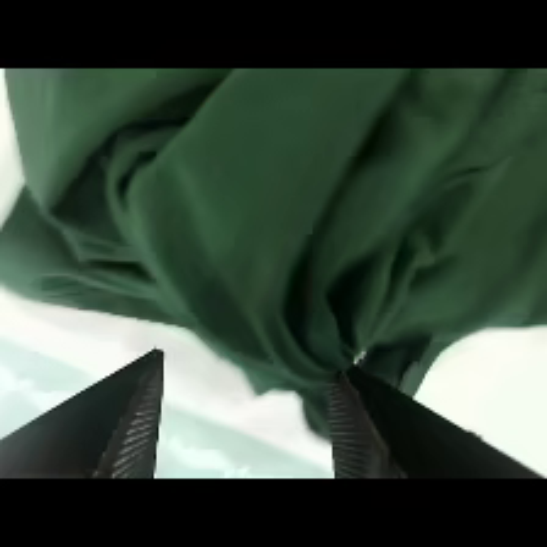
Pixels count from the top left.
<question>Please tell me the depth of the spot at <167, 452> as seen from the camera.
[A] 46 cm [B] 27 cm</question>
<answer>B</answer>
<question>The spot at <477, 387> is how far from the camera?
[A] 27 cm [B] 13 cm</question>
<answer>A</answer>
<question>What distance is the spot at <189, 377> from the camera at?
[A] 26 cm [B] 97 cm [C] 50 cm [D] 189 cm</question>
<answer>A</answer>
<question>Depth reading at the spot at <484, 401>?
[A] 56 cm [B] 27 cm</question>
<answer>B</answer>
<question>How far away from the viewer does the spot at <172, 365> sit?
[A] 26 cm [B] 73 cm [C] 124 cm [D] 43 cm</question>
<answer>A</answer>
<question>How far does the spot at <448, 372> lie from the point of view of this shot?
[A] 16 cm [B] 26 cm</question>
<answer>B</answer>
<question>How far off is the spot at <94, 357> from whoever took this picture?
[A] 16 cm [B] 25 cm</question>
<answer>B</answer>
